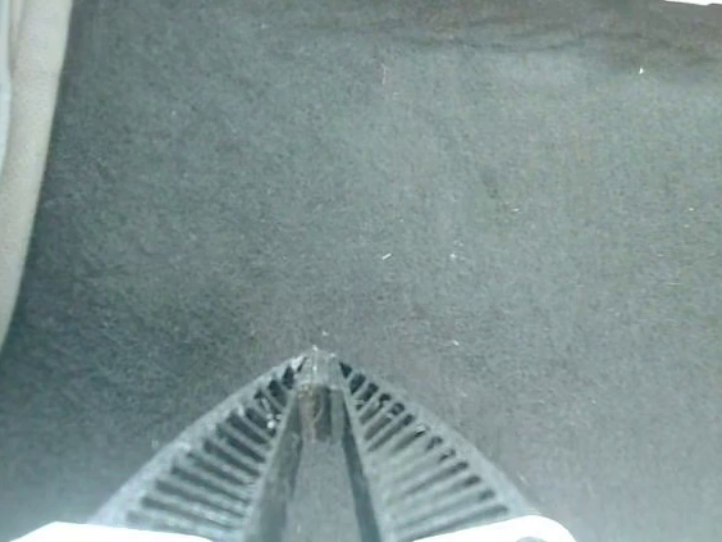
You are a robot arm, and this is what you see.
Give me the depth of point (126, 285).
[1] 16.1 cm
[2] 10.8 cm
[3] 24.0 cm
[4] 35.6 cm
1

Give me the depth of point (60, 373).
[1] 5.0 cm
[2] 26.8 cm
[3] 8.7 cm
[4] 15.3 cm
4

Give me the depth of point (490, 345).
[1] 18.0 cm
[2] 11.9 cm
1

